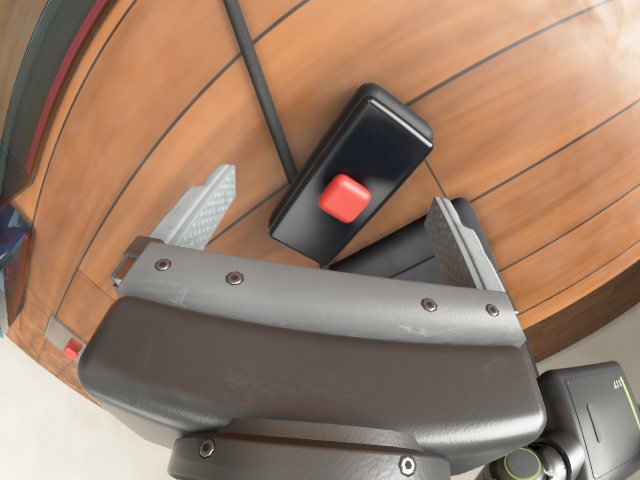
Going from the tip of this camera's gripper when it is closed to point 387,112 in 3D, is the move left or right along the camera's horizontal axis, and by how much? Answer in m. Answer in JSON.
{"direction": "right", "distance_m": 0.024}

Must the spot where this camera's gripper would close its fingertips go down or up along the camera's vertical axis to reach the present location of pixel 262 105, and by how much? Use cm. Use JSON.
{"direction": "up", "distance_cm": 5.0}

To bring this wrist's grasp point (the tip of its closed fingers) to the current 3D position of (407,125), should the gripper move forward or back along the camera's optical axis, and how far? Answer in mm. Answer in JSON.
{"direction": "back", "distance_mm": 33}

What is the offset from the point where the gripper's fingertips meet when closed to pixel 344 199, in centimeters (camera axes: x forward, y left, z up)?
(-1.7, -0.5, -0.5)

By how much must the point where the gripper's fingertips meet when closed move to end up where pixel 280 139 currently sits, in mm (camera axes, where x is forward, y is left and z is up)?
(3, 30, 33)

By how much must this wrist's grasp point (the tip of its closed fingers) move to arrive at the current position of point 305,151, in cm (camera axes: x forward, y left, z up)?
(1.1, 1.6, 2.8)

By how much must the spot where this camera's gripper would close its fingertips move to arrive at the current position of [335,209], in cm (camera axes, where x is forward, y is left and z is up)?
(-1.3, 0.0, -1.0)

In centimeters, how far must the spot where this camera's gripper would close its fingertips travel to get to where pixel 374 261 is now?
6.6

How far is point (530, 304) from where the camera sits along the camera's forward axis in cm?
24.3

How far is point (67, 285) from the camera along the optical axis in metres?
0.288

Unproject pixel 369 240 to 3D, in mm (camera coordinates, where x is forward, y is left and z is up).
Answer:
(210, -35, 0)

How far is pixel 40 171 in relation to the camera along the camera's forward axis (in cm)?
18.8

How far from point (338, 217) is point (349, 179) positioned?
21 millimetres

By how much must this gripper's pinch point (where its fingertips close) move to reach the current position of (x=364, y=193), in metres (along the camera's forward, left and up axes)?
(-0.018, -0.014, -0.002)

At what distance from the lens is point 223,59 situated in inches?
5.53

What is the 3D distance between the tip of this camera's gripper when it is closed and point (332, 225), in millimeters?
17

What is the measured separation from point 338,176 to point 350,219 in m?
0.024

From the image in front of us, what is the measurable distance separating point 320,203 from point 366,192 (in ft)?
0.078

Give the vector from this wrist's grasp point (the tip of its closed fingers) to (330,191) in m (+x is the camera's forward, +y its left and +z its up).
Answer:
(-0.017, 0.002, -0.001)

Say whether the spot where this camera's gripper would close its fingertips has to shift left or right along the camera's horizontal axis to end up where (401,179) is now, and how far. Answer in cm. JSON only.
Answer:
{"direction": "right", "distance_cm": 3.4}
